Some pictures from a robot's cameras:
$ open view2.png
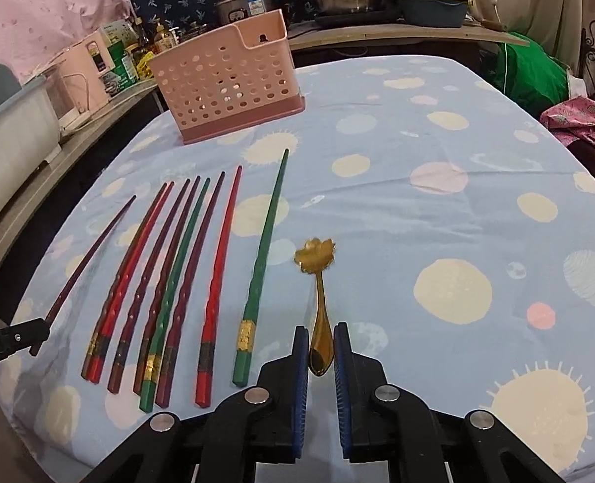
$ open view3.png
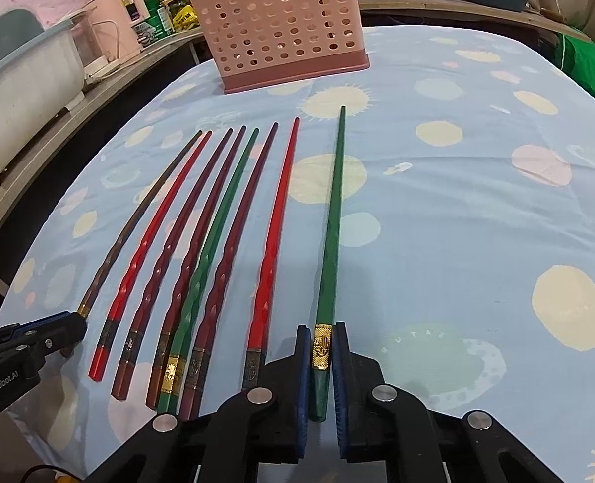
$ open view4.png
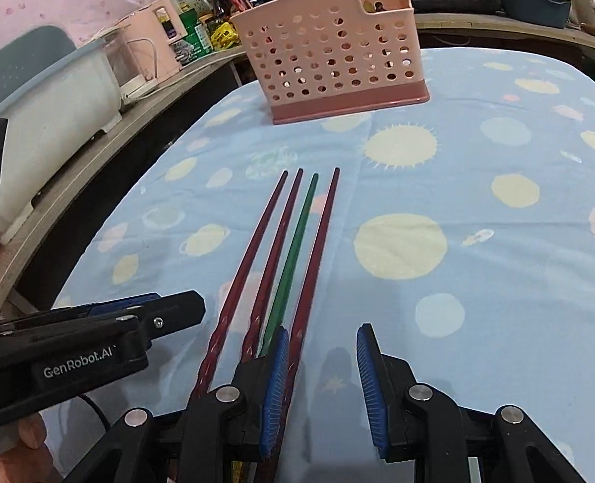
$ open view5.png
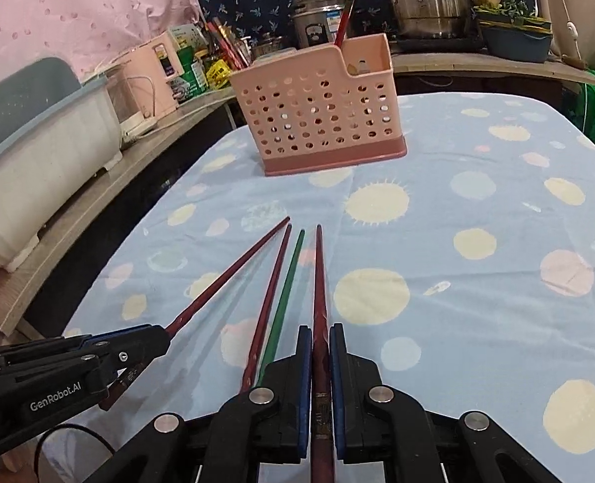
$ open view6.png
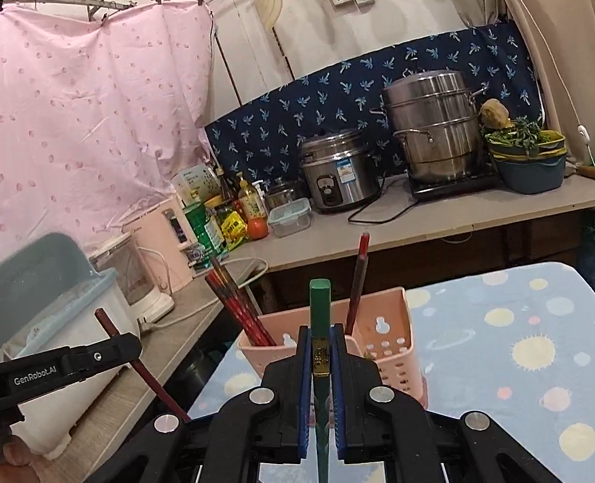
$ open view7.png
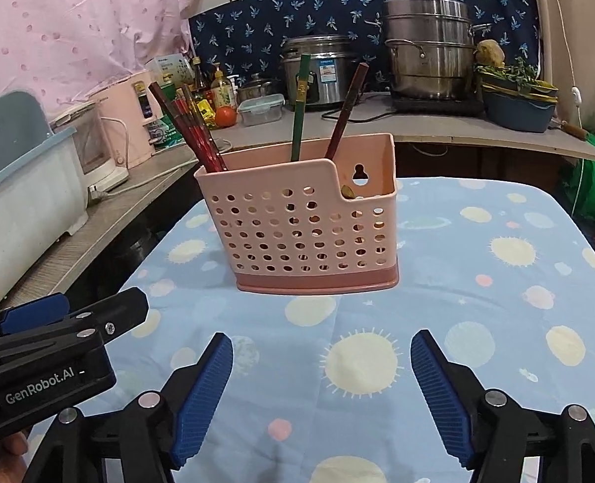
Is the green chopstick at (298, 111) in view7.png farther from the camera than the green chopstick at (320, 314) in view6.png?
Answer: yes
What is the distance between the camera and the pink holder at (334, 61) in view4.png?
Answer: about 0.280 metres
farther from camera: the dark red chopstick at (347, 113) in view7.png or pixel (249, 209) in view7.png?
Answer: pixel (249, 209) in view7.png
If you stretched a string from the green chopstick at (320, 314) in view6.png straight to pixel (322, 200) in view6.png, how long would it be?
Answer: about 0.941 metres
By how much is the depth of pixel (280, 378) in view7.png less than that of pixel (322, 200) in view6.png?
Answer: 0.782 metres
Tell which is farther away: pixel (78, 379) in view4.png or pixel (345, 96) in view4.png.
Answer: pixel (345, 96) in view4.png
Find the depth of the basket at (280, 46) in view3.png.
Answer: about 0.304 metres
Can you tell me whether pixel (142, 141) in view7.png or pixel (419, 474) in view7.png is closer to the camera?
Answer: pixel (419, 474) in view7.png
